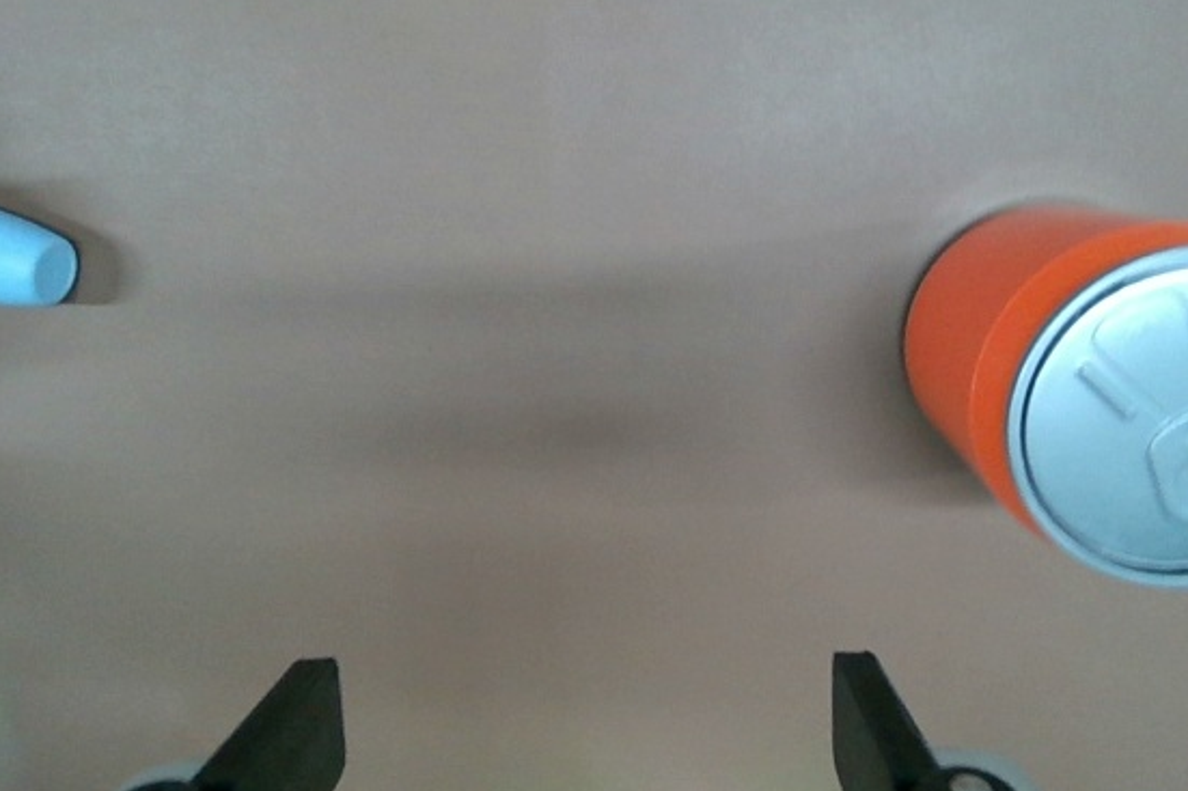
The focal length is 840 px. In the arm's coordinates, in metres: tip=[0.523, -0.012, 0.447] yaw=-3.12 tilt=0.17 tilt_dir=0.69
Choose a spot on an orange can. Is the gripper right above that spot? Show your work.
Orange can: at (1124, 369)
Going straight down, the gripper lands at: (703, 311)
Error right in the picture ≈ 0.207 m
Error up in the picture ≈ 0.005 m (measured parallel to the ground, though from here the point appears below the landing spot)
Picture right, in the arm's axes = (cos(yaw), sin(yaw)) = (cos(-3.12), sin(-3.12)) = (-1.000, -0.022)
Picture up, in the arm's axes = (-sin(yaw), cos(yaw)) = (0.022, -1.000)
Move = error right · picture right + error up · picture up = 0.207 · (-1.000, -0.022) + 0.005 · (0.022, -1.000) = (-0.207, -0.010) m
Goal = tip + move = (0.523, -0.012) + (-0.207, -0.010) = (0.316, -0.022) m
Length of the move = √((-0.207)² + (-0.010)²) = 0.207 m
Lined up (within 0.02 m)? 0.207 ≥ 0.02, so no
